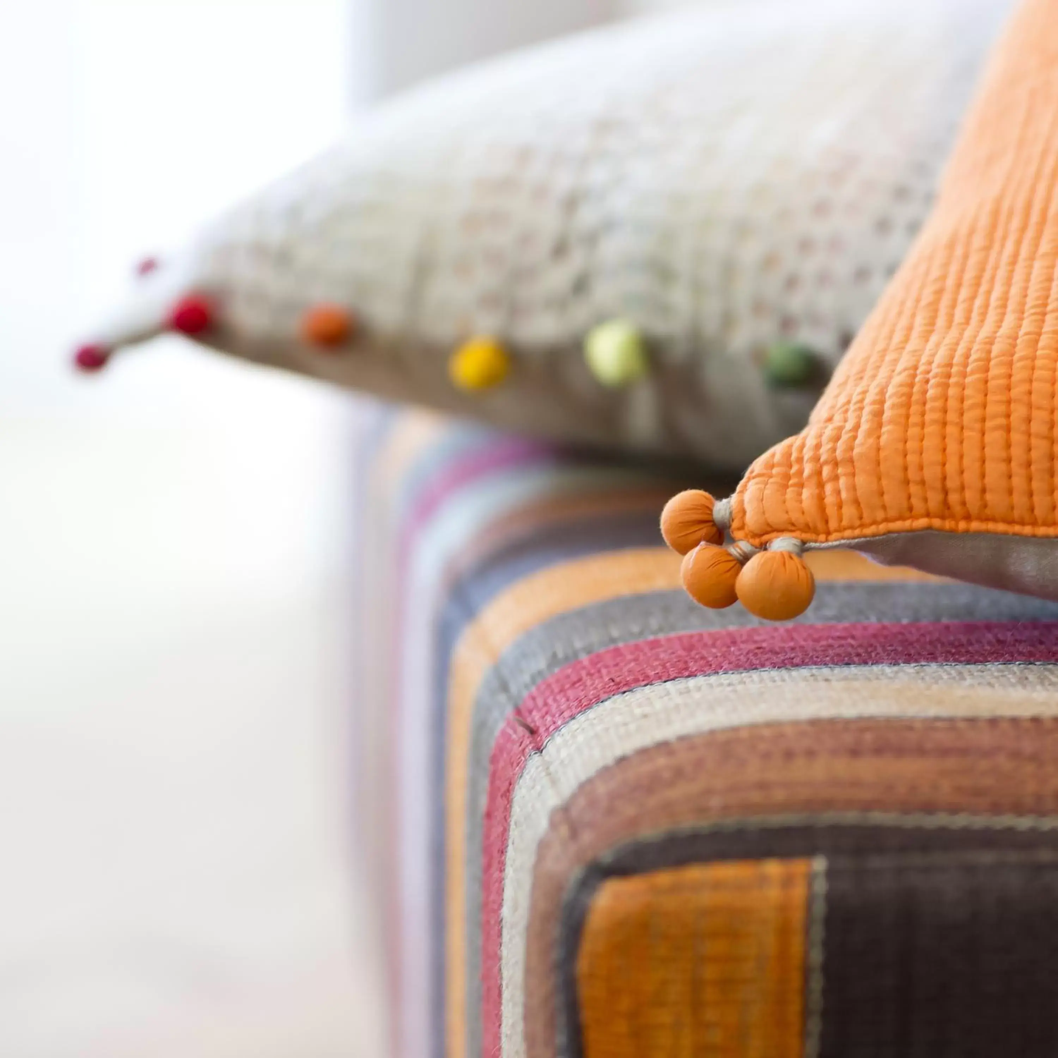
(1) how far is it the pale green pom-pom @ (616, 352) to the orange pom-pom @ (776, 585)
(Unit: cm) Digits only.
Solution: 20
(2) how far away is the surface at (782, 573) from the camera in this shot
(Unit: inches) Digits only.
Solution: 18
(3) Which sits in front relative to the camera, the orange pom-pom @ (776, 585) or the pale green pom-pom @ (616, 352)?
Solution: orange pom-pom
